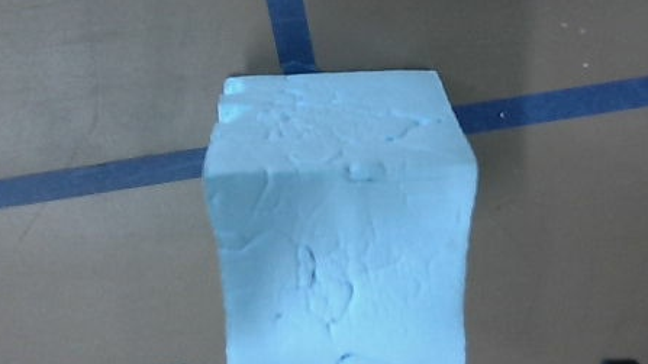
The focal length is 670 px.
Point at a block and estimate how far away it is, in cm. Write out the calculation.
Pixel: (339, 174)
Edge pixels: (215, 231), (470, 220)
Size in pixels = √((470 − 215)² + (231 − 220)²) = 255 px
Real size ≈ 5.5 cm
Distance from the camera = focal length × real size / size in pixels = 670 × 5.5 / 255 = 14.5 cm
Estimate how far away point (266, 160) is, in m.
0.14
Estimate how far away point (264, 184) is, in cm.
14.2
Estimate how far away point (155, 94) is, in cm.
19.5
